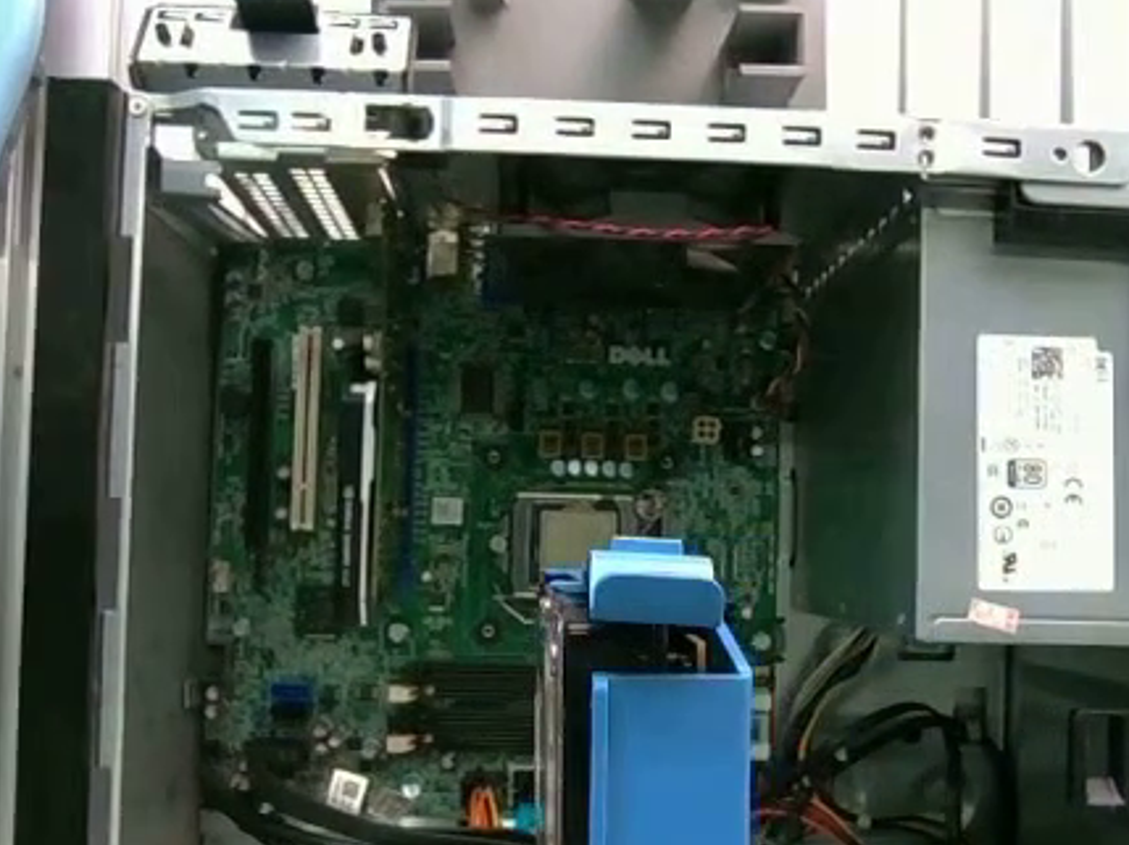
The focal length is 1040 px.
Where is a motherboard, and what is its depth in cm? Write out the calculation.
Pixel: (456, 417)
Edge pixels: (210, 516), (781, 538)
Size in pixels = √((781 - 210)² + (538 - 516)²) = 571 px
True size ≈ 24.5 cm
Distance = focal length × true size / size in pixels = 1040 × 24.5 / 571 = 44.6 cm
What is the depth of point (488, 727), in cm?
44.1
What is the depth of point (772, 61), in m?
0.454
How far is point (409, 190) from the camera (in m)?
0.368
